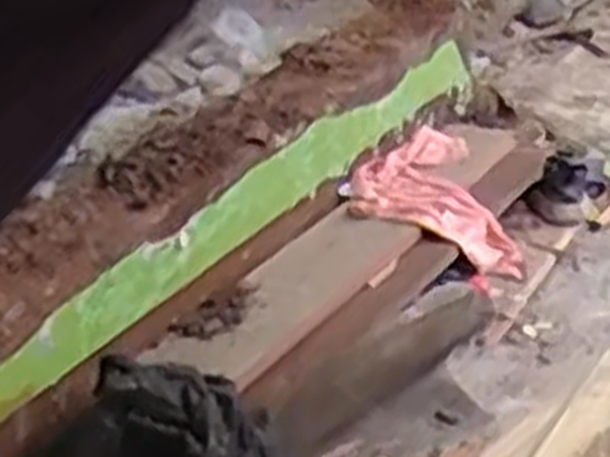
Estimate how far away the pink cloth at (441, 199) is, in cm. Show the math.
Endpoints: (344, 188), (524, 272)
True size: about 27.0 cm
Size in the image = sqrt((524 - 344)^2 + (272 - 188)^2) = 199 px
Focal length: about 1160 px
Depth = focal length * true size / size in the image = 1160 * 27.0 / 199 = 157.4 cm
